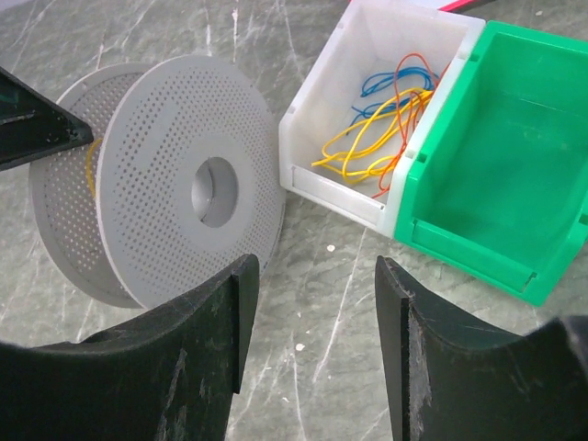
| the white perforated spool seen at (193, 119)/the white bin seen at (388, 28) closer to jaws | The white perforated spool. |
| remaining stroke from the jaw tips to the green tray seen at (539, 118) | 21.1 centimeters. |
| side shift to align with the green tray seen at (539, 118) | Right: 18.8 centimeters. |
